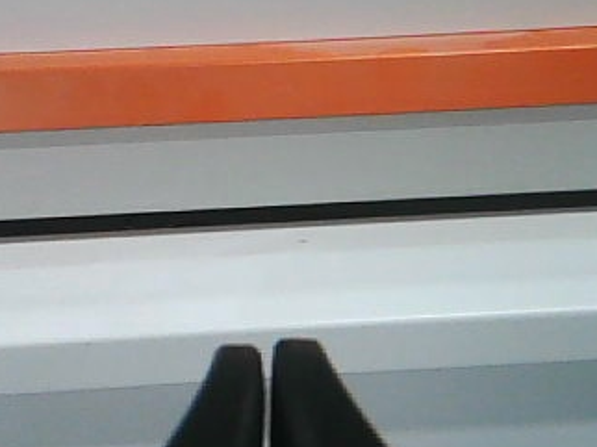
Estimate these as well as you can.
Approach-axis distance from fingertips to the orange handle bar, please. Measure in centimetres. A rough figure will do. -> Measured along the approach axis, the fingertips are short of the orange handle bar by 19 cm.
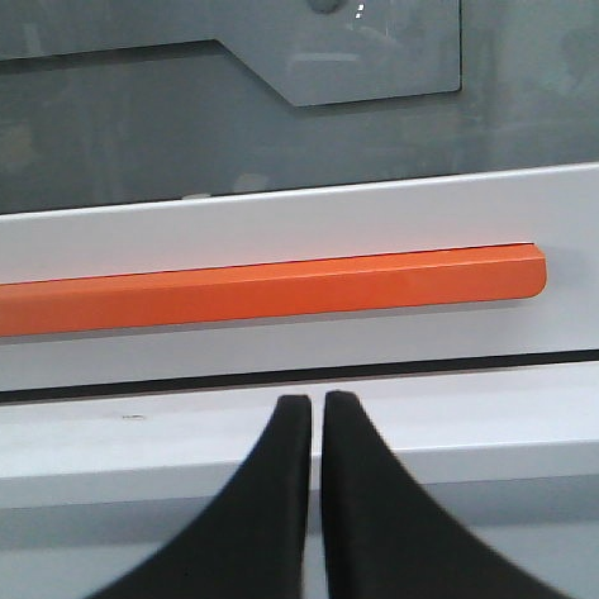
Approach-axis distance from fingertips to the orange bar, please. Measure in centimetres. A rough figure will do. -> Measured along the approach axis, the fingertips are short of the orange bar by 20 cm.
